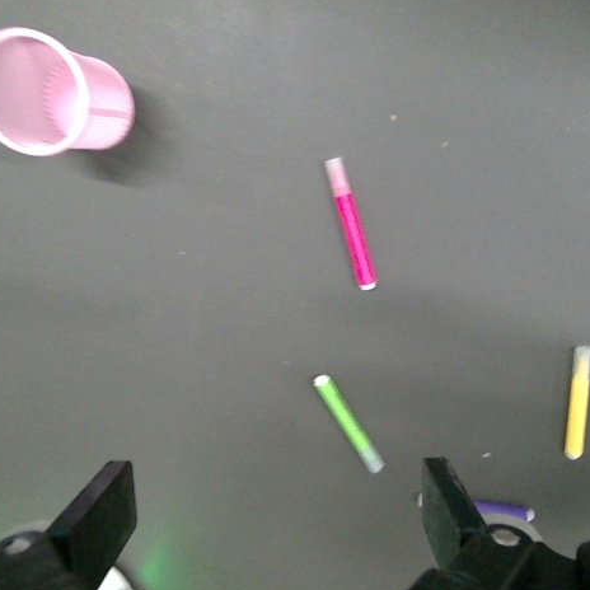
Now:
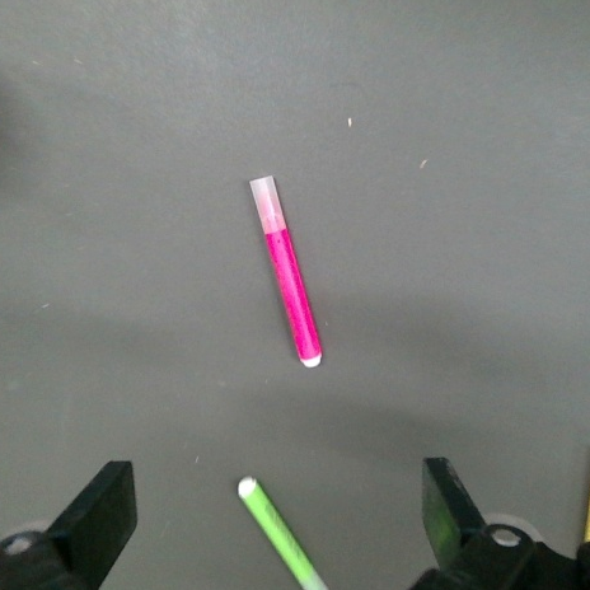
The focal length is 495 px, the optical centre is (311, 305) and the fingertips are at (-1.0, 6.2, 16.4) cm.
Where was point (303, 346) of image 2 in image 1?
[362, 275]
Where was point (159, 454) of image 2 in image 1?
[258, 359]
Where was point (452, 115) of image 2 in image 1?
[463, 109]
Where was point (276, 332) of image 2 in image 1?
[342, 267]
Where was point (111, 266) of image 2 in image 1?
[227, 223]
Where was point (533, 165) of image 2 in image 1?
[521, 143]
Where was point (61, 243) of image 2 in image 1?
[194, 208]
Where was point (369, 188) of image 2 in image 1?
[407, 163]
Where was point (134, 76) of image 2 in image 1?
[245, 92]
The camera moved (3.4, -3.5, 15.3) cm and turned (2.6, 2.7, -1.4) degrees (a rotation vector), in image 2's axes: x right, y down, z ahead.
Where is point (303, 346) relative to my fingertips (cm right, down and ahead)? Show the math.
Same point in image 1: (362, 275)
Lens distortion: small
Corrected for the turn = (362, 275) rotated by (-2.6, -2.7, 1.4) degrees = (339, 299)
Disparity in y = 299 - 346 = -47 px
Pixels from centre = 299 - 305 = -6 px
Depth = (focal length * move down - pixels from centre * move ahead) / disparity = (495 * (-3.5) - (-6) * 15.3) / (-47) = (-1732.5 - (-91.8)) / (-47) = -1640.7 / (-47) = 34.9 cm
Right of the camera = (x - centre x) * depth / focal length = (303 - 311) * 34.9 / 495 = -0.6 cm
Down from the camera = (y - centre y) * depth / focal length = (346 - 305) * 34.9 / 495 = 2.9 cm
Offset = (right, down, depth) - fingertips = (-0.6, 2.9, 34.9) - (-1.0, 6.2, 16.4) = (0.4, -3.3, 18.5) cm
Between the fingers? no
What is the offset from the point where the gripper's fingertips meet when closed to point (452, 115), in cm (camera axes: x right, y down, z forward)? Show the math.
Same point in image 1: (463, 109)
Lens distortion: small
Corrected for the turn = (463, 109) rotated by (-2.6, -2.7, 1.4) degrees = (440, 140)
Disparity in y = 140 - 115 = 25 px
Pixels from centre = 140 - 305 = -165 px
Depth = (focal length * move down - pixels from centre * move ahead) / disparity = (495 * (-3.5) - (-165) * 15.3) / 25 = (-1732.5 - (-2524.5)) / 25 = 792 / 25 = 31.7 cm
Right of the camera ≈ 9.0 cm
Down from the camera ≈ -12.3 cm
Offset = (right, down, depth) - fingertips = (9.0, -12.3, 31.7) - (-1.0, 6.2, 16.4) = (10.0, -18.5, 15.3) cm
Between the fingers? no
